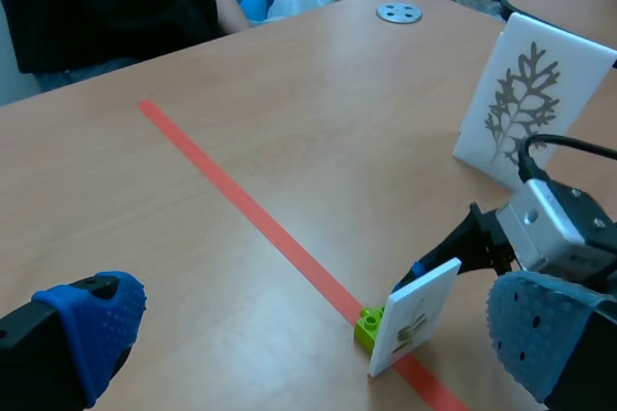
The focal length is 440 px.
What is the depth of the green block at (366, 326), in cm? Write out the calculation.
Physical span ~ 2.9 cm
Endpoints: (362, 346), (371, 310)
Span in pixels = sqrt((371 - 362)**2 + (346 - 310)**2) = 37 px
Distance from the camera = focal length * physical span / span in pixels = 440 * 2.9 / 37 = 34.5 cm
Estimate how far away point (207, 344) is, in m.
0.341
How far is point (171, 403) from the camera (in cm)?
31.3
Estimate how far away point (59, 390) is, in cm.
8.6
